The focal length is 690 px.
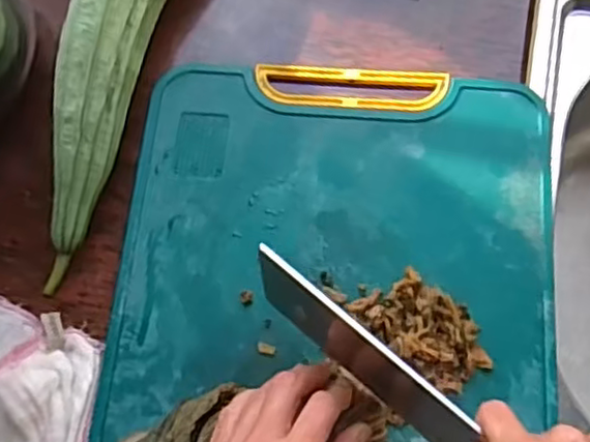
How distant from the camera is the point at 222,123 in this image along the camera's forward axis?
51.5 cm

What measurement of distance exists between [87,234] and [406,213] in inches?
8.89

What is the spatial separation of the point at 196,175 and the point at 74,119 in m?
0.090

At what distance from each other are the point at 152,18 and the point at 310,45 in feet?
0.394

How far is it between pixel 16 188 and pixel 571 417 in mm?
429

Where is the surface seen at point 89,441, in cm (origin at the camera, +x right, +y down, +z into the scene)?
(-12.7, 13.8, 45.8)

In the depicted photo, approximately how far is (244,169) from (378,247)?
4.44 inches

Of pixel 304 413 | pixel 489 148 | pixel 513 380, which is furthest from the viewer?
pixel 489 148

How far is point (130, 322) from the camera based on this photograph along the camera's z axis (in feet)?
1.576

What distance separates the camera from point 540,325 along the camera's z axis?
1.492 ft

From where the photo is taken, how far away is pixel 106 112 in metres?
0.492

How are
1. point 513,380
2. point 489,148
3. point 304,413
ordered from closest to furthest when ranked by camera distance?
1. point 304,413
2. point 513,380
3. point 489,148

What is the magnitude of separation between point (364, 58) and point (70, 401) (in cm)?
31.7

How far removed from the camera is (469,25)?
0.531 m

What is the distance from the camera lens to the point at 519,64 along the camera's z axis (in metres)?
0.516

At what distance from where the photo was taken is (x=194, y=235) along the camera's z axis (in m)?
0.495

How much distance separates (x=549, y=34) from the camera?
527mm

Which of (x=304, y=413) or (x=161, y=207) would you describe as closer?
(x=304, y=413)

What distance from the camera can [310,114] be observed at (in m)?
0.506

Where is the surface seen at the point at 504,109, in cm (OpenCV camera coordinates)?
(15.7, -8.4, 49.7)

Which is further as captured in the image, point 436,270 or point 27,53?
point 27,53

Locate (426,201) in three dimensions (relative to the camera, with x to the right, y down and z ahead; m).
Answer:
(0.096, -0.014, 0.487)
